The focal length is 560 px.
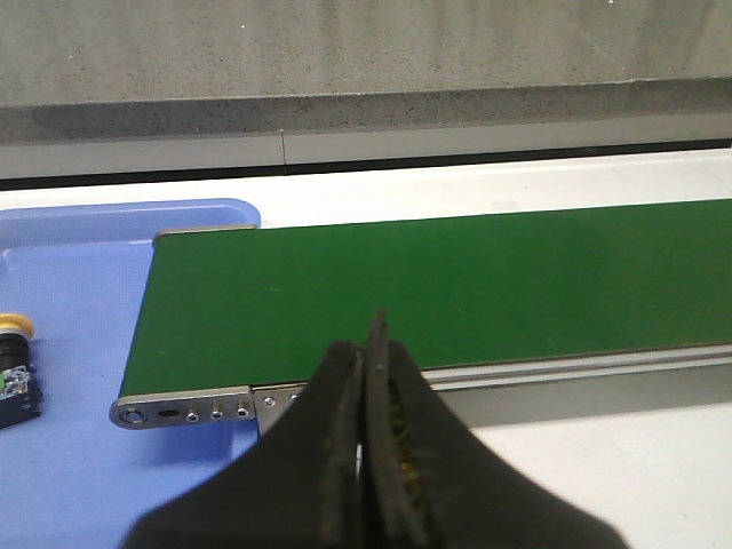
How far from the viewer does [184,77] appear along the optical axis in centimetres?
59.0

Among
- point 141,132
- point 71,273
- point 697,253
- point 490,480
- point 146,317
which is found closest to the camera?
point 490,480

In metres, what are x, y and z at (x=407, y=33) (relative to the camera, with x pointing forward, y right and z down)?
(0.705, 0.051, -0.270)

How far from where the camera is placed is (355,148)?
2.059ft

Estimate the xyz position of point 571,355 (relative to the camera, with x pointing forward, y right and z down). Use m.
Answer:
(0.355, 0.129, 0.067)

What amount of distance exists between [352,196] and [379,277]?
20.0 centimetres

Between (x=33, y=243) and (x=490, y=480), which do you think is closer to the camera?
(x=490, y=480)

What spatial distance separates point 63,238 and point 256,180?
197 mm

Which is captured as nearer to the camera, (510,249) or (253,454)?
(253,454)

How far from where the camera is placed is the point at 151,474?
35.8 centimetres

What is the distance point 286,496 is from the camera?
6.3cm

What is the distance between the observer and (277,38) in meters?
0.680

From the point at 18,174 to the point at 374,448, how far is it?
635 millimetres

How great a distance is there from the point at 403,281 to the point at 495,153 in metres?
0.307

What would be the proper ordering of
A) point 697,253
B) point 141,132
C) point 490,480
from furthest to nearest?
1. point 141,132
2. point 697,253
3. point 490,480

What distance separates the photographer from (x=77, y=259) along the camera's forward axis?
51.1 centimetres

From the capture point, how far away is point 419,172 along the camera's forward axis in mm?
627

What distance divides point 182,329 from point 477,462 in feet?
1.063

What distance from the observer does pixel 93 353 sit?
0.432 meters

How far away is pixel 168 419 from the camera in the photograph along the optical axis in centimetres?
33.3

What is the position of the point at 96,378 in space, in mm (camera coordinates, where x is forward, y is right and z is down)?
(416, -199, 95)

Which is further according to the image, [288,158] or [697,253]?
[288,158]

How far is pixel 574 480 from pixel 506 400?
0.204 ft
